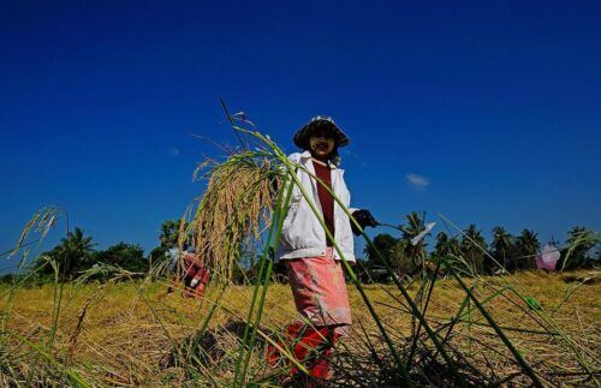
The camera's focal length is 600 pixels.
Work out how long the wide-brimmed hat is. [m]
0.33 metres.
How long is the white long-sleeved jacket at its longest point in m?
0.60 metres.
Can you measure the white long-sleeved jacket at (307, 220) to the wide-brimmed hat at (320, 125) in m?
0.72 metres.
To pick up the red patterned sarong, how wide is it across in m?
0.43 metres.
camera to the white long-sleeved jacket distance pls
[m]
3.55 metres.
i need the depth for the wide-brimmed hat
[m]
3.93 metres.
